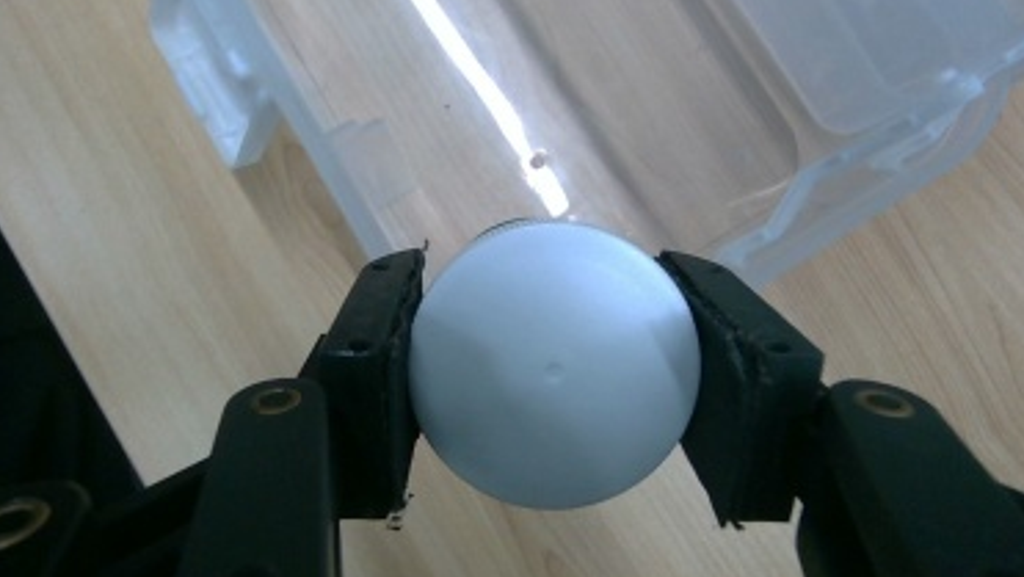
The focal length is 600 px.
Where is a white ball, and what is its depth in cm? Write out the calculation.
Position in the image: (556, 346)
Edge pixels: (412, 365), (699, 365)
Size in the image = 699 - 412 = 287 px
True size ≈ 4.0 cm
Distance = focal length × true size / size in the image = 600 × 4.0 / 287 = 8.4 cm
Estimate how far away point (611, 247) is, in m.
0.085
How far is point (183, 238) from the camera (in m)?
0.270
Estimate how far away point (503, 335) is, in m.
0.081
